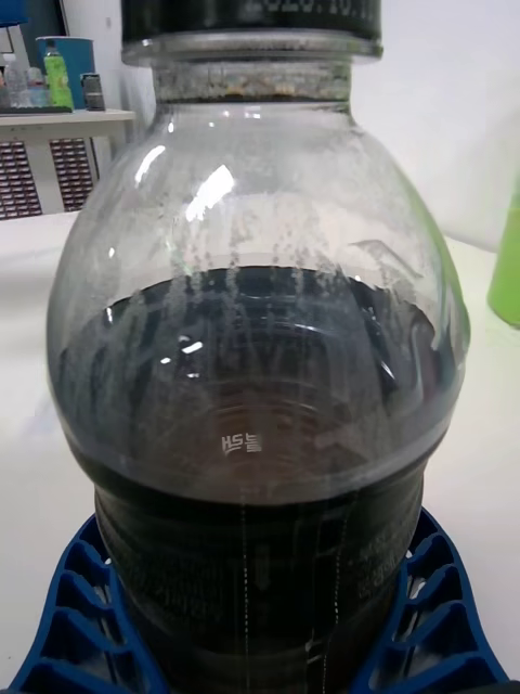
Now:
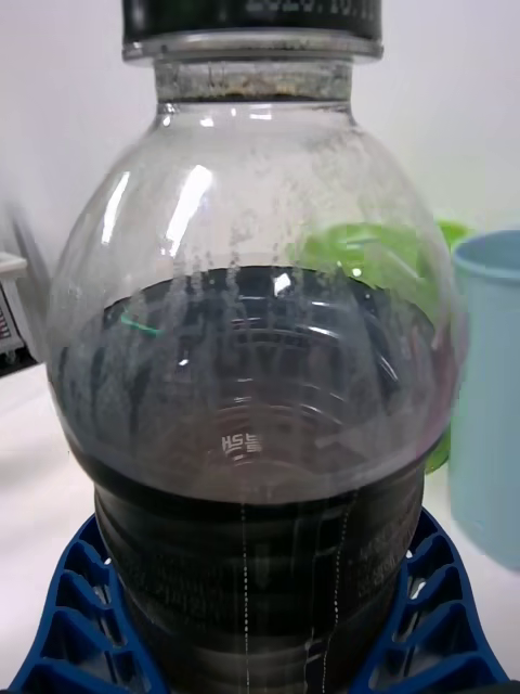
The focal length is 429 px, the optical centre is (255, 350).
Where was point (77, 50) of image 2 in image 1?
out of view
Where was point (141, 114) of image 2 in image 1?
out of view
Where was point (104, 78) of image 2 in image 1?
out of view
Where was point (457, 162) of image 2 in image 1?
out of view
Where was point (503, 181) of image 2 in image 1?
out of view
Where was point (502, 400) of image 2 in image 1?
out of view
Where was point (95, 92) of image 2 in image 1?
out of view
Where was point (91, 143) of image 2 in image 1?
out of view
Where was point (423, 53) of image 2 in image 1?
out of view
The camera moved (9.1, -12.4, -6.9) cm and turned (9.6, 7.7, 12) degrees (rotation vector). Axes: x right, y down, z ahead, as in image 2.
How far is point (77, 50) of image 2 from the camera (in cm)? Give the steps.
In image 1: out of view, so can't triangulate
Depth ~ 79.8 cm
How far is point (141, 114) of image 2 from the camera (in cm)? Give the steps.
In image 1: out of view, so can't triangulate
Depth ~ 72.6 cm
